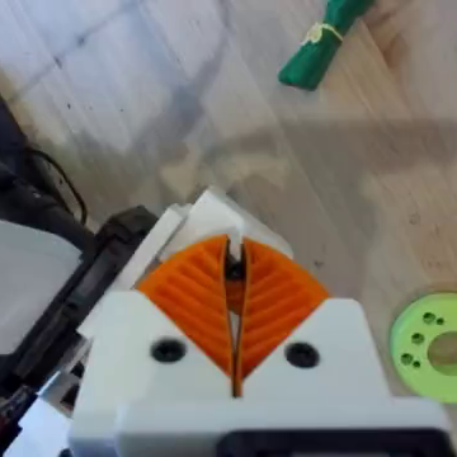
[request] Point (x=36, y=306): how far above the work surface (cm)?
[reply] 21.1 centimeters
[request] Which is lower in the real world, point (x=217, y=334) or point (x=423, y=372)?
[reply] point (x=423, y=372)
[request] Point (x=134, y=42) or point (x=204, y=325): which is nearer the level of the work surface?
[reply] point (x=134, y=42)
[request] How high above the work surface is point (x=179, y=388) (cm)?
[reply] 30.7 centimeters
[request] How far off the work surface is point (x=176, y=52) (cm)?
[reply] 0.0 centimeters
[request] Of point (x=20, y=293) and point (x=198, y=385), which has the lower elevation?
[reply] point (x=20, y=293)
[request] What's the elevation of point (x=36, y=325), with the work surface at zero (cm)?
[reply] 20.6 centimeters
